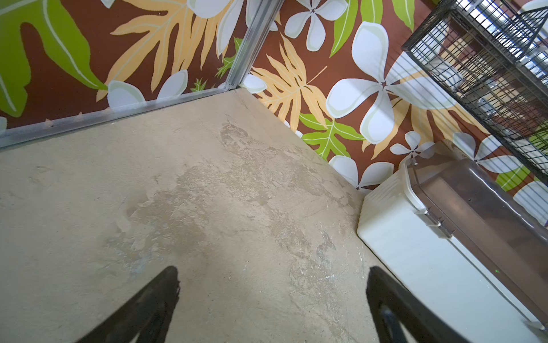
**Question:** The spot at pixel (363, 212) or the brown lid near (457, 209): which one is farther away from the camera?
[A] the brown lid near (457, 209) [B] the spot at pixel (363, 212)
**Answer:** [B] the spot at pixel (363, 212)

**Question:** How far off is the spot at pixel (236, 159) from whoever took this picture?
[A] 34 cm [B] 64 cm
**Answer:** [A] 34 cm

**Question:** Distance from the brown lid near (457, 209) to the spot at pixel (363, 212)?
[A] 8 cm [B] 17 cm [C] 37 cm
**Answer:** [B] 17 cm

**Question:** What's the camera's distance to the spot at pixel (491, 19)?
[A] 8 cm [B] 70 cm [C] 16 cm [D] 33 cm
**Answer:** [D] 33 cm

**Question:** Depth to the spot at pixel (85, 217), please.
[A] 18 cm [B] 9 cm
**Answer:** [A] 18 cm

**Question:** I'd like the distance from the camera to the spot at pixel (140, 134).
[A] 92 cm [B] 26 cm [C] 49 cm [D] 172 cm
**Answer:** [B] 26 cm

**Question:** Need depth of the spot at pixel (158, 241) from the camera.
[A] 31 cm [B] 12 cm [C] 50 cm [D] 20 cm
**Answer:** [D] 20 cm

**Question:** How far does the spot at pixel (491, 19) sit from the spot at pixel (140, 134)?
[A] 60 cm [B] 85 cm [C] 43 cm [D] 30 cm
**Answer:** [A] 60 cm

